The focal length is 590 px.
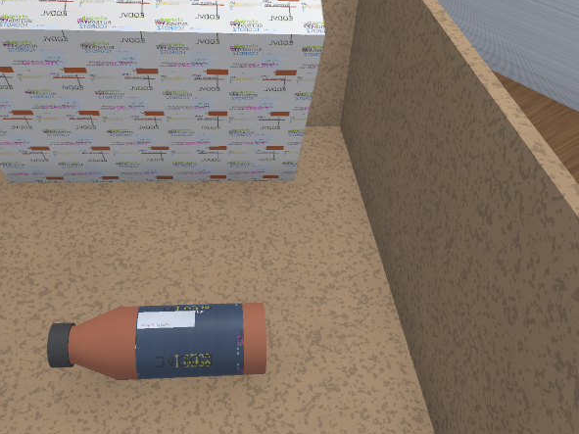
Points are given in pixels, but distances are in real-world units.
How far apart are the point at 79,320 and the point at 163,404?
101mm

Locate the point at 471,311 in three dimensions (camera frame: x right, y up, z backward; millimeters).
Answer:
(104, -54, -340)

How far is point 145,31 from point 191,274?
0.198 meters

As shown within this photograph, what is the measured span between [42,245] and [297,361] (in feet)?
0.804

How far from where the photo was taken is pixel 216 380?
0.420 meters

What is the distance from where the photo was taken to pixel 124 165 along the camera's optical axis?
0.556 metres

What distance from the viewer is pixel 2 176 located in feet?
1.893

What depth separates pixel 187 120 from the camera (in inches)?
19.68

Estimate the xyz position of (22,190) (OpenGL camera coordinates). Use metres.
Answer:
(-0.256, 0.025, -0.563)

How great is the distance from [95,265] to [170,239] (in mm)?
68

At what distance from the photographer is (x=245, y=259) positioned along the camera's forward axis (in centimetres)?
51.4

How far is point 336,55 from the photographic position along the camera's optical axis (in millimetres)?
632

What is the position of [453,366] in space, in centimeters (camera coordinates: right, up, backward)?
(10.1, -9.3, -36.8)

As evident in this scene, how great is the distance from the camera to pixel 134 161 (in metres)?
0.551

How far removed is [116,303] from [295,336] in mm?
144

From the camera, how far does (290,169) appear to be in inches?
23.03

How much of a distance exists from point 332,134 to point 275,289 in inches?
9.78

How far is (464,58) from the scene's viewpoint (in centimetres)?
34.5
